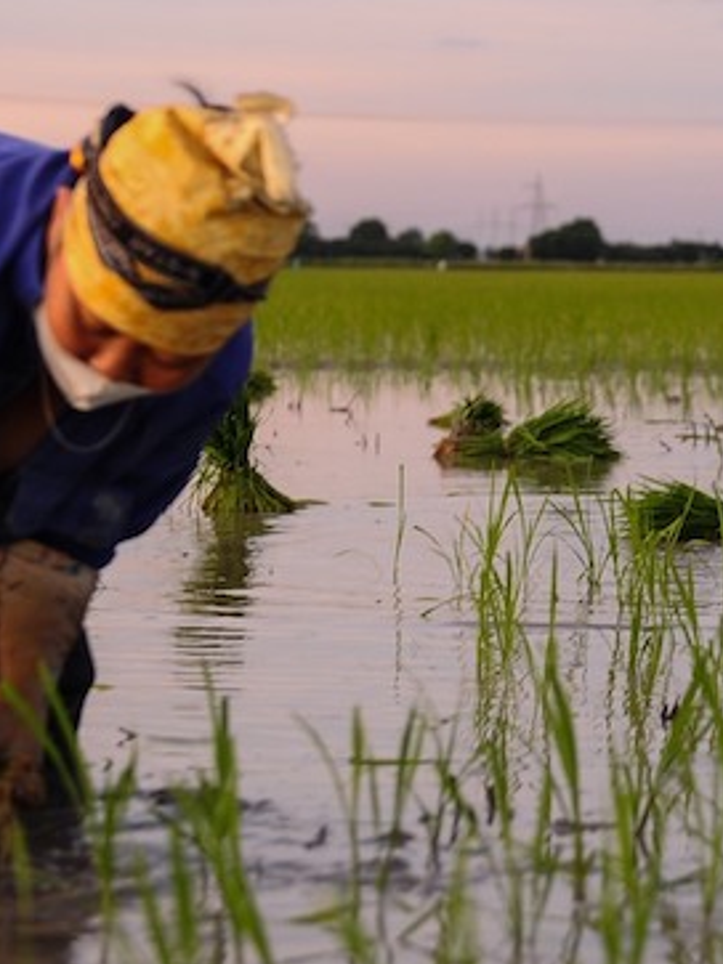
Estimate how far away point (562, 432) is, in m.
10.000
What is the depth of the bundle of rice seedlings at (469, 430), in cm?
1025.0
